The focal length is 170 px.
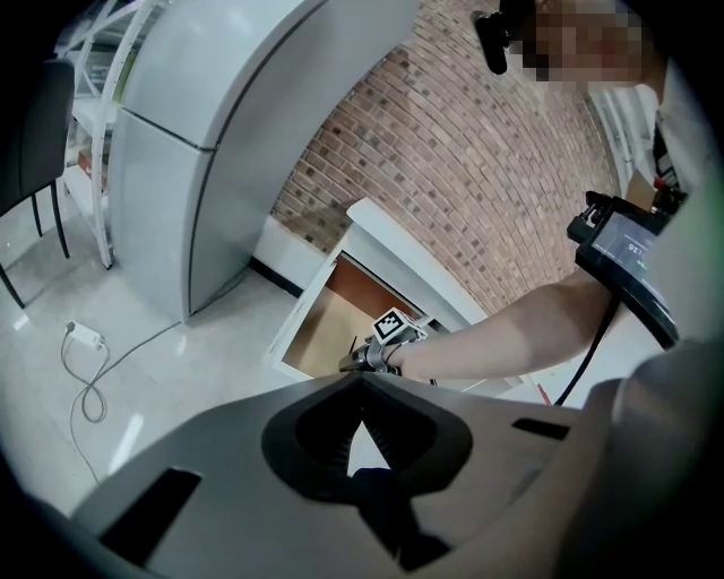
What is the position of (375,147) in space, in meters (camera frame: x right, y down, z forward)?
(0.073, -0.657, 0.661)

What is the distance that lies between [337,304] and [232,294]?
689 millimetres

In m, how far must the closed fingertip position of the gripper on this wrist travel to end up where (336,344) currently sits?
0.33

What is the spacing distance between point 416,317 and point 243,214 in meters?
0.73

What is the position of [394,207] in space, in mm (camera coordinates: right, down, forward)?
(177, -413, 811)

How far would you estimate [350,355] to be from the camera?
14.57 inches

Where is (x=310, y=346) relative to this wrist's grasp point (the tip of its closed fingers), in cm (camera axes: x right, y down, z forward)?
(-12.1, 8.2, 26.9)

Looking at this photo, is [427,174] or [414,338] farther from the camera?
[427,174]

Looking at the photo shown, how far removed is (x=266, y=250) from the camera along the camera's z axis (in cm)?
91.9

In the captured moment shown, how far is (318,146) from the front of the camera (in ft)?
2.18

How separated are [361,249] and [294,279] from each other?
755 millimetres

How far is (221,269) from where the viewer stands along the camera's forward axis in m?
0.65

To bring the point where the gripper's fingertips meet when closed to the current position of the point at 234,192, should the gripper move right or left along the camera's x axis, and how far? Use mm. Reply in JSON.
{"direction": "left", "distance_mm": 399}

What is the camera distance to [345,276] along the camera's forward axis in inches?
17.69

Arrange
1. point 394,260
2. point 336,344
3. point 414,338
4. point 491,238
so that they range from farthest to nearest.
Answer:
point 491,238, point 336,344, point 394,260, point 414,338

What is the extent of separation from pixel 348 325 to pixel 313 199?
2.246 feet

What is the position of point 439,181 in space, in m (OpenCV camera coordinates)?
(0.395, -0.530, 0.719)

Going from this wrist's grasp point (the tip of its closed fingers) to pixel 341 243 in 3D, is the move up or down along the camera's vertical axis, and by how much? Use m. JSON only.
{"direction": "up", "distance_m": 0.154}

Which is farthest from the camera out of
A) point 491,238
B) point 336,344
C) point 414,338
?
point 491,238

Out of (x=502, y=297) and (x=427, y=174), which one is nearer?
(x=427, y=174)

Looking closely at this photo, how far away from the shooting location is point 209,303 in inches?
26.76

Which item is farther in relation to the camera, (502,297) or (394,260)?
(502,297)

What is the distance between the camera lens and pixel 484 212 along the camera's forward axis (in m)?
0.77

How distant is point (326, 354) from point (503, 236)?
114.0cm

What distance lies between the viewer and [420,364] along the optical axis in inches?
10.30

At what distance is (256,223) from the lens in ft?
2.39

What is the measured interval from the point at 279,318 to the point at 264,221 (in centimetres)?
53.9
